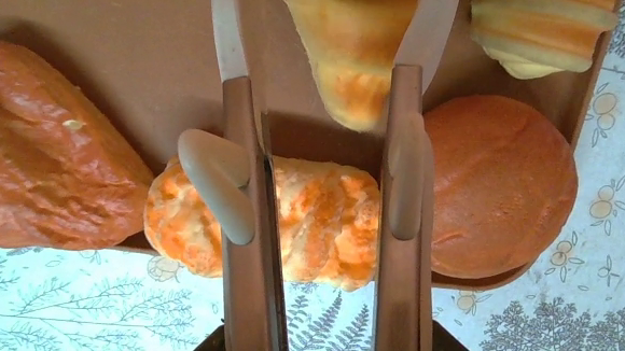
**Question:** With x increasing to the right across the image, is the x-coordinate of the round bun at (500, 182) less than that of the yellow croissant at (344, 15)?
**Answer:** no

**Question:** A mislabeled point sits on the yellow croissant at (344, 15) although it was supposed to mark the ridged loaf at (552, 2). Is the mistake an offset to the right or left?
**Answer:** left

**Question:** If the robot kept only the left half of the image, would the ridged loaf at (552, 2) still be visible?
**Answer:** no

